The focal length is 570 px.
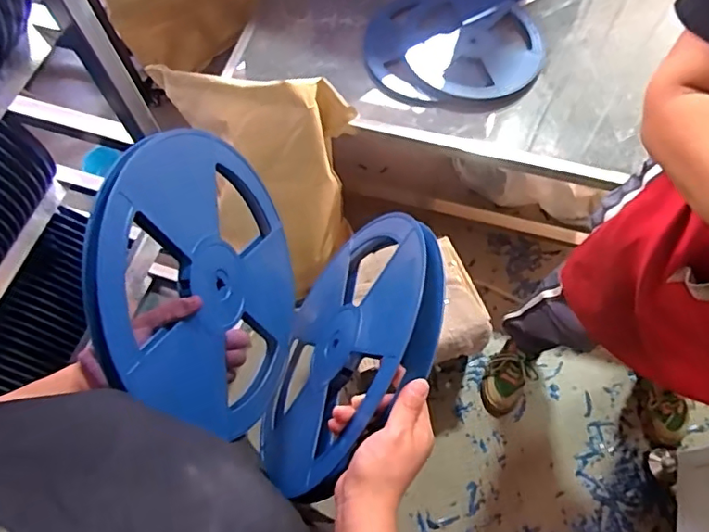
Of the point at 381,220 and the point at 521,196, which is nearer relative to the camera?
the point at 381,220

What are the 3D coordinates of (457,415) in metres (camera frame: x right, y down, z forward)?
(0.247, 0.359, 1.361)

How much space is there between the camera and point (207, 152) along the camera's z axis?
0.60m

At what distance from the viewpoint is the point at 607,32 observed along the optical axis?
126.4cm

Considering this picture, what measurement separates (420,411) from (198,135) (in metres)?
0.36

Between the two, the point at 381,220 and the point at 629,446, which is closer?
the point at 381,220

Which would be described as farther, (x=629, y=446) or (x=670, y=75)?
(x=629, y=446)

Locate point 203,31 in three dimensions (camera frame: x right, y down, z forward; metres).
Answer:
(-0.473, -0.732, 1.775)

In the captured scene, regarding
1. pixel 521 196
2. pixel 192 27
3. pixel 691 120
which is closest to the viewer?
pixel 691 120

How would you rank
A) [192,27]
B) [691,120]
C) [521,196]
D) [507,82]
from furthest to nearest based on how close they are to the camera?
[192,27]
[521,196]
[507,82]
[691,120]

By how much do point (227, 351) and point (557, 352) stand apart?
1.04 m

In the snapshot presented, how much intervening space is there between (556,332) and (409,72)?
636 millimetres

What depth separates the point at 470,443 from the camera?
1.33m

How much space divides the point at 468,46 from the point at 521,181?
15.63 inches

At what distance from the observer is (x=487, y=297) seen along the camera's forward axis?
1495 mm

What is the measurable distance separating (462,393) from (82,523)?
1.18 meters

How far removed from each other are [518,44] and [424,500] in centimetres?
104.2

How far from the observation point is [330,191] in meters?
1.26

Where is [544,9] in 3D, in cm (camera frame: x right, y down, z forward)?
(44.0, -59.3, 131.4)

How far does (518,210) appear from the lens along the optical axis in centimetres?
153.8

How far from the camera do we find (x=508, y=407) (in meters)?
1.34

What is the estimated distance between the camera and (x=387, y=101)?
1242 mm

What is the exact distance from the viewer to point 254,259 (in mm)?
679
